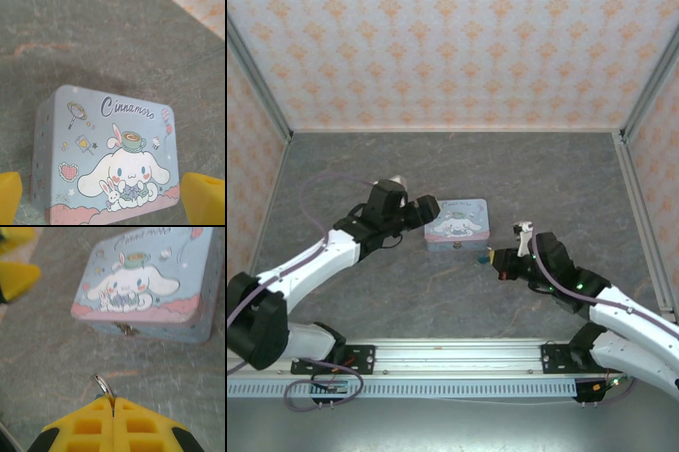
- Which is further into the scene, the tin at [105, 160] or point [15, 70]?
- point [15, 70]
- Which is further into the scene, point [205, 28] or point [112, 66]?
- point [205, 28]
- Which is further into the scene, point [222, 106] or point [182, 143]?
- point [222, 106]
